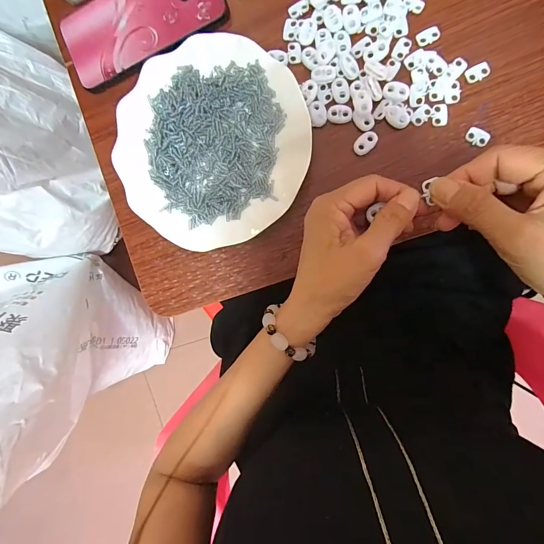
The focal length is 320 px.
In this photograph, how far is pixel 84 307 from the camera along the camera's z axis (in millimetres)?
661

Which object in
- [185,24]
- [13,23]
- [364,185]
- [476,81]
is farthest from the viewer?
[13,23]

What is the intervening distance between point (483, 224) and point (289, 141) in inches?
6.89

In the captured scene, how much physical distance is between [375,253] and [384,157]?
133mm

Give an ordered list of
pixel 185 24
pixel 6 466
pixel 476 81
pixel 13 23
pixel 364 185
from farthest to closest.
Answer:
1. pixel 13 23
2. pixel 6 466
3. pixel 185 24
4. pixel 476 81
5. pixel 364 185

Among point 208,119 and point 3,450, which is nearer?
point 208,119

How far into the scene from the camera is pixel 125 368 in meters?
0.774

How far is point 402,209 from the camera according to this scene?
22.3 cm

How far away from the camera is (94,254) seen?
2.368 ft

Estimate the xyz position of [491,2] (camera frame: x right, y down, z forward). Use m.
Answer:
(0.187, -0.230, 0.274)

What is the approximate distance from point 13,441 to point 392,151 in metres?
0.559

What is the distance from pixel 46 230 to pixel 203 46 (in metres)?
0.519

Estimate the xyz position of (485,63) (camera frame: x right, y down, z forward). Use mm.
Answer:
(183, -179, 275)

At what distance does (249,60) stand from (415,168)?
0.179 meters

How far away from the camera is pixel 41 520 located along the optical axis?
1.254m

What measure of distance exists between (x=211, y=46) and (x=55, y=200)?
0.462 m

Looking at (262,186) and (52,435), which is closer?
(262,186)

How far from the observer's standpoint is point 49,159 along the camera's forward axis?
21.46 inches

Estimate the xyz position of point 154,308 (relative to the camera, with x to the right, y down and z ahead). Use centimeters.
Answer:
(-12.4, 3.8, 33.9)

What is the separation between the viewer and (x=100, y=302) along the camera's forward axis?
70.1 cm

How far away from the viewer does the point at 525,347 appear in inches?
14.97

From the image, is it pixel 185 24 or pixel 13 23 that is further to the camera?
pixel 13 23

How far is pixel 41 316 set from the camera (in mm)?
547
